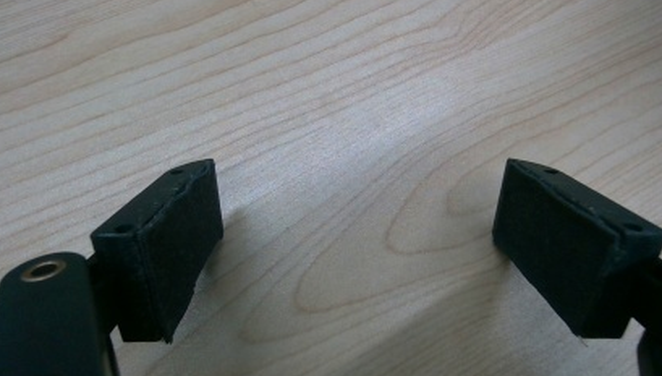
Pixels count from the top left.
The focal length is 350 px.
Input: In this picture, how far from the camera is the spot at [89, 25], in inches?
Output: Estimated at 5.3 inches.
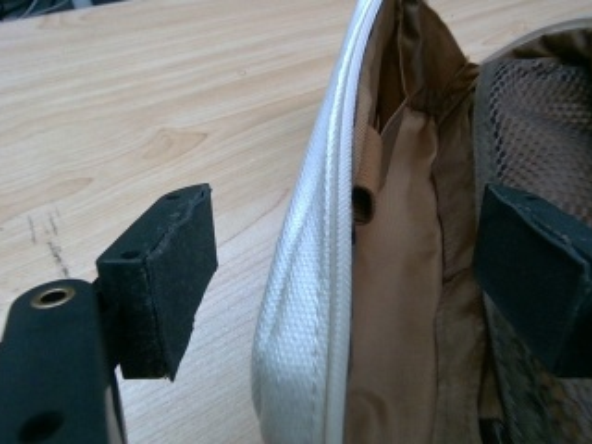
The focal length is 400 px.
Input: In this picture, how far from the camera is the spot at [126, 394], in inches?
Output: Estimated at 5.9 inches.
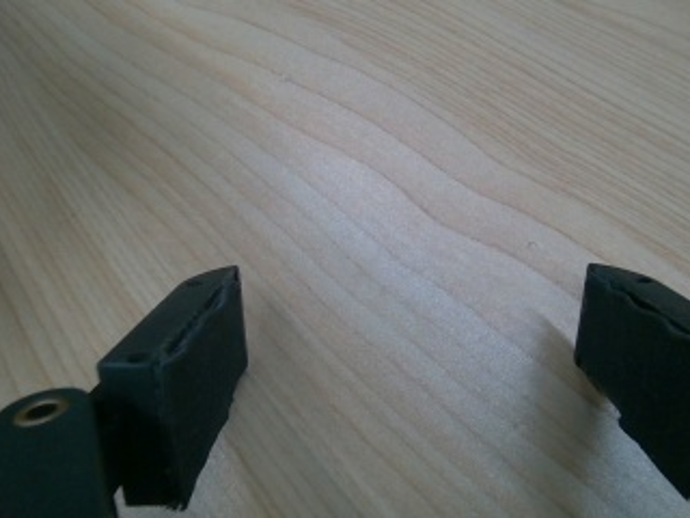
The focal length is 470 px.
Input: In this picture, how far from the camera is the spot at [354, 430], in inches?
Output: Estimated at 3.8 inches.
